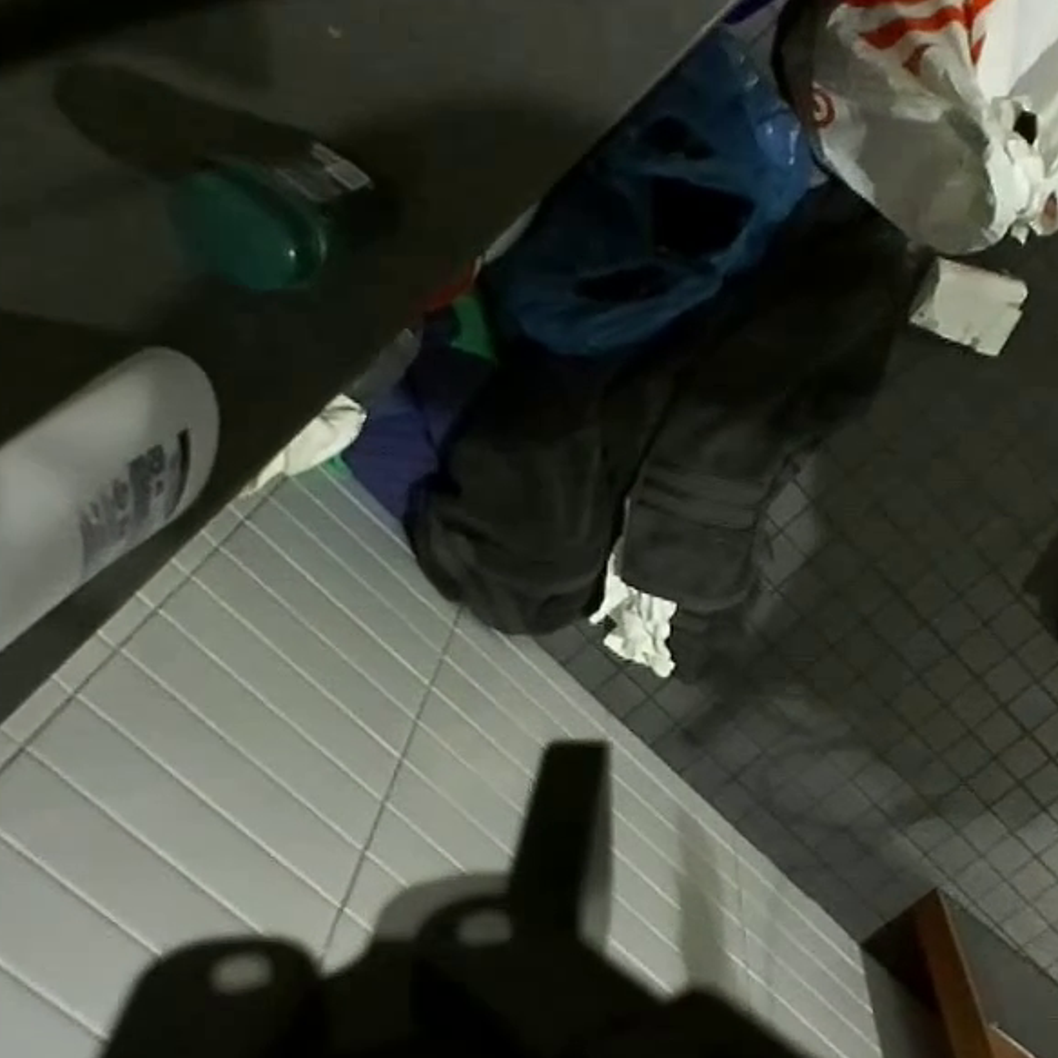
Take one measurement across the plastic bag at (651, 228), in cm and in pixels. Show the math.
True size ≈ 33.5 cm
Endpoints: (537, 343), (780, 100)
Size in the image = √((780 − 537)² + (343 − 100)²) = 344 px
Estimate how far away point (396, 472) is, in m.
1.544
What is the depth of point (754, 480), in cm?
148.6
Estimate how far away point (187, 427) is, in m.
0.510
